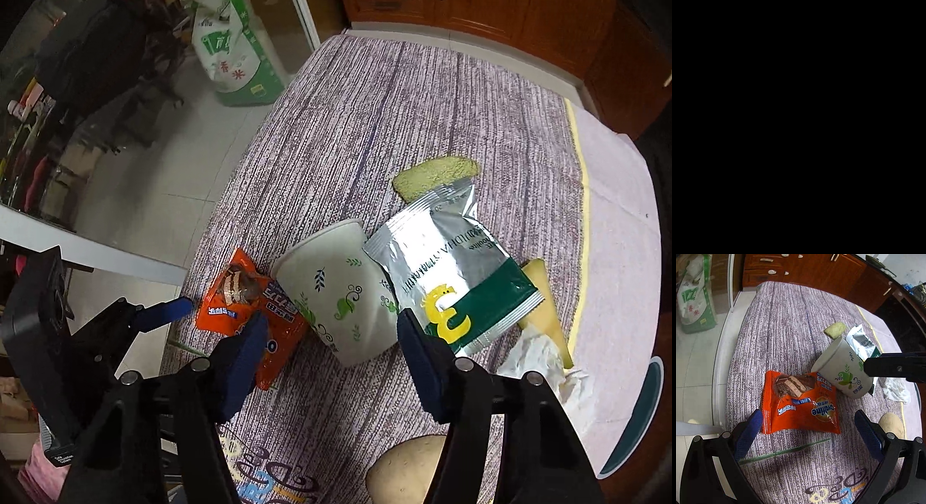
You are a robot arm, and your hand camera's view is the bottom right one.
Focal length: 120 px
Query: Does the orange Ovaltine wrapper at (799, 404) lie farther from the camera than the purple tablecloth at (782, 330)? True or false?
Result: false
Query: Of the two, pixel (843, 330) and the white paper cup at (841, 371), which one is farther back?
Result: pixel (843, 330)
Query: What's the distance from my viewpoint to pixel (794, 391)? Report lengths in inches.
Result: 5.2
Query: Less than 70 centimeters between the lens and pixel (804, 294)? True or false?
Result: true
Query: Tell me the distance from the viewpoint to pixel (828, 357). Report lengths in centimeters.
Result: 14.3
